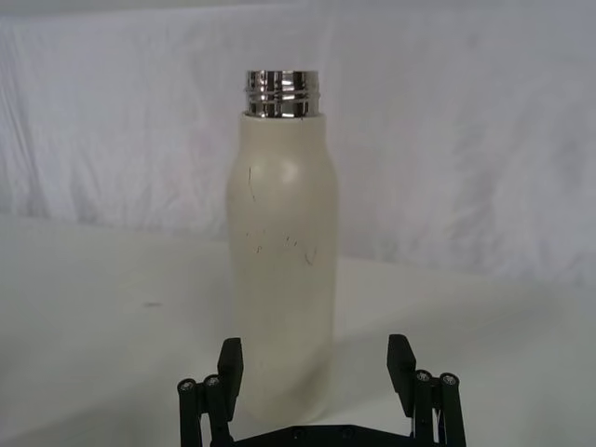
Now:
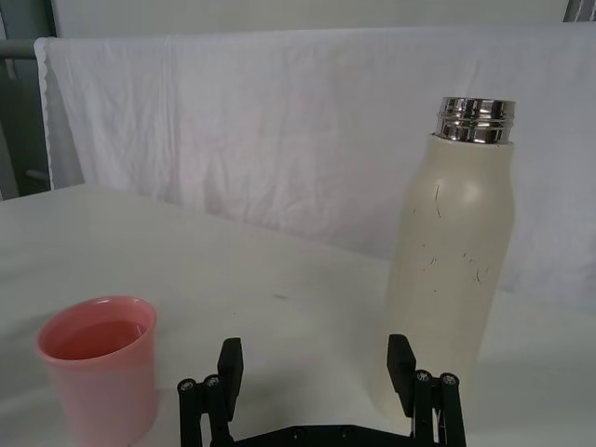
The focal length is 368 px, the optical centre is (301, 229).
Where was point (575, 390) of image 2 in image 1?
[440, 343]
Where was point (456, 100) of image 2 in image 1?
[257, 72]
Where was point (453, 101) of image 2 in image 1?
[254, 75]
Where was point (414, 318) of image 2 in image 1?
[257, 311]
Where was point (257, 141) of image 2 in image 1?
[122, 136]
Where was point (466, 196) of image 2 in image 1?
[281, 177]
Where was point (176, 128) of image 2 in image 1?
[24, 130]
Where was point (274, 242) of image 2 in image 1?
[152, 245]
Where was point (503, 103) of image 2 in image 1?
[303, 73]
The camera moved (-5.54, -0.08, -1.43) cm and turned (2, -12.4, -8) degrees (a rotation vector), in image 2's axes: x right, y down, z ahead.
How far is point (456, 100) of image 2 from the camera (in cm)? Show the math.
In image 1: (257, 72)
Lens distortion: small
Corrected for the turn = (257, 72) rotated by (-2, 12.4, 8) degrees = (358, 87)
Parallax in x = 358 - 456 = -98 px
Pixels from centre = 358 - 301 = 57 px
Depth = (focal length · move right - pixels from centre · move ahead) / parallax = (368 · (-5.54) - 57 · (-1.43)) / (-98) = (-2038.72 - (-81.51)) / (-98) = -1957.21 / (-98) = 20.0 cm
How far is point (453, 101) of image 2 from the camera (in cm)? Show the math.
In image 1: (254, 75)
Lens distortion: small
Corrected for the turn = (254, 75) rotated by (-2, 12.4, 8) degrees = (355, 90)
Parallax in x = 355 - 453 = -98 px
Pixels from centre = 355 - 301 = 54 px
Depth = (focal length · move right - pixels from centre · move ahead) / parallax = (368 · (-5.54) - 54 · (-1.43)) / (-98) = (-2038.72 - (-77.22)) / (-98) = -1961.5 / (-98) = 20.0 cm
